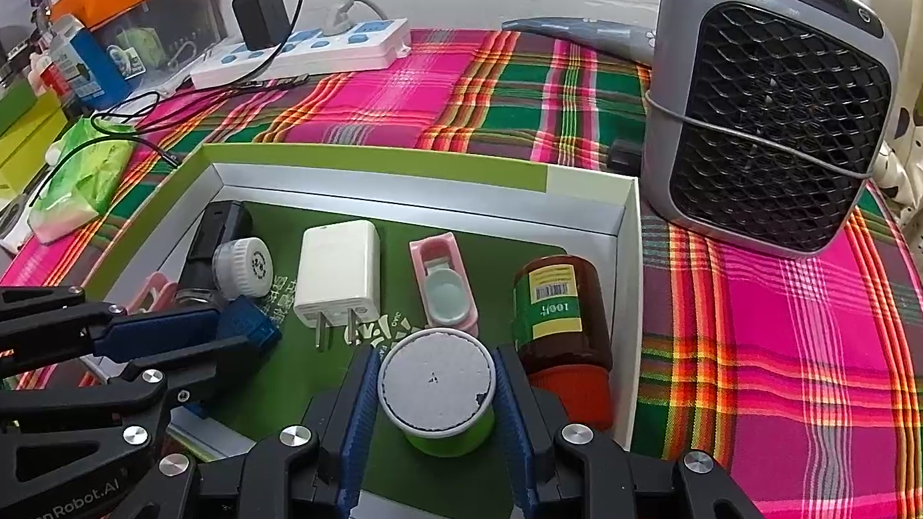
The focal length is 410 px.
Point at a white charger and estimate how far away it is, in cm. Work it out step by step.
Location: (339, 256)
Opposite edges: (336, 224), (337, 326)
Apparent size = √((337 - 336)² + (326 - 224)²) = 102 px
True size ≈ 4.3 cm
Depth = focal length · true size / apparent size = 410 · 4.3 / 102 = 17.3 cm
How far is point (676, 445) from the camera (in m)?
0.112
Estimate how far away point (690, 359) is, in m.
0.131
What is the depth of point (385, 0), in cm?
48.8
